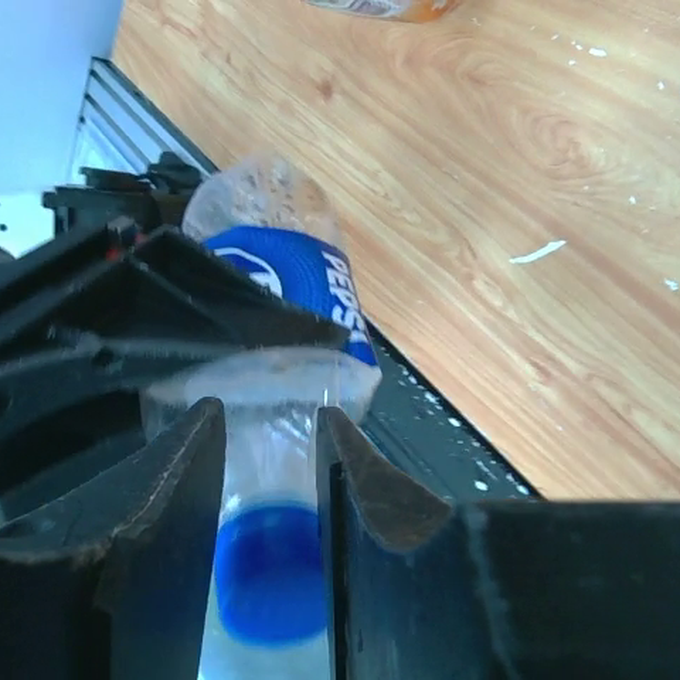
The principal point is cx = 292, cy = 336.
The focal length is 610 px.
### What is the camera-relative position of the bottle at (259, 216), in centimetres, with the axes x forward, y right, z up?
[26.2, -1.4, 5.2]

